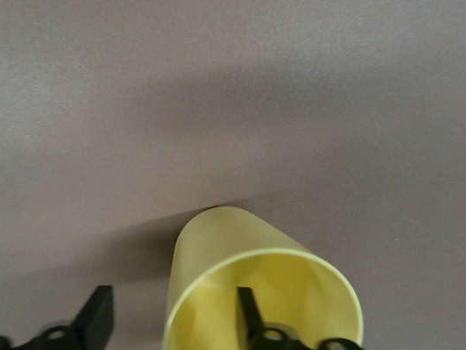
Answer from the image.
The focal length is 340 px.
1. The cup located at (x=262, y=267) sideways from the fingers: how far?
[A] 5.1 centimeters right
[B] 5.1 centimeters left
[A] 5.1 centimeters right
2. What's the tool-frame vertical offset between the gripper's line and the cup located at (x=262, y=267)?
1.2 centimeters up
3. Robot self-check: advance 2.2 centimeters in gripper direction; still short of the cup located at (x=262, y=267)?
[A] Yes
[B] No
[A] Yes
